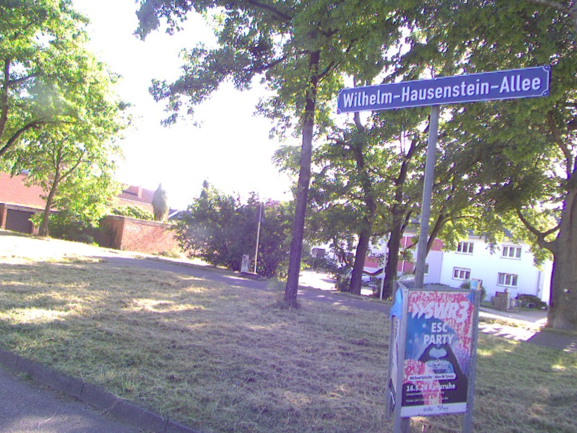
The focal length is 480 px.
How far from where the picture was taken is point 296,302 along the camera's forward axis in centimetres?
1028

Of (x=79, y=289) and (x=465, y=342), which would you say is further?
(x=79, y=289)

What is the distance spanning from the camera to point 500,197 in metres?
16.9

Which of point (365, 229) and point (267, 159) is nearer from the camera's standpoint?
point (365, 229)

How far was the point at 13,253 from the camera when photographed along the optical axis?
14.7m

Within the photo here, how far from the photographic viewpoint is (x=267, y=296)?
12761mm

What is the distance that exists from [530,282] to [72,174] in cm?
4091

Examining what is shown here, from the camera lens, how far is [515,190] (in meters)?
17.1

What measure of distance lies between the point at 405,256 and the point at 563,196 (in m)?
9.22

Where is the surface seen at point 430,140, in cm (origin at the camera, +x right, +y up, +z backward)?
(100, 52, -352)

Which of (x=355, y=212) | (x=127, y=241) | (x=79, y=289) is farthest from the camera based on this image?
(x=127, y=241)

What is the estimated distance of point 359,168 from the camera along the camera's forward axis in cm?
2312

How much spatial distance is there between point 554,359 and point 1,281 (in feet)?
33.6

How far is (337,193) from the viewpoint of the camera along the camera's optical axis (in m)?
25.5

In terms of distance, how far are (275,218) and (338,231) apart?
4.81 meters

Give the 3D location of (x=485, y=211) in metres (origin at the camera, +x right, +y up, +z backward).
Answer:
(8.22, 0.18, -20.67)

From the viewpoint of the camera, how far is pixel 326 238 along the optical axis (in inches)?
993

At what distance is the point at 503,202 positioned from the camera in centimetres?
1732

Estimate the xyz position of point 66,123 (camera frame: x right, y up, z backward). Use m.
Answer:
(-8.95, 3.61, -18.76)

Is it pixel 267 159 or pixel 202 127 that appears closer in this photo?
pixel 202 127

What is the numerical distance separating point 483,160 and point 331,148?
25.9 feet

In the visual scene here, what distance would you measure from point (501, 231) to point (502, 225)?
0.33m

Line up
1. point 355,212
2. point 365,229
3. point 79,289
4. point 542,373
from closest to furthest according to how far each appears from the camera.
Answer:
point 542,373 → point 79,289 → point 365,229 → point 355,212
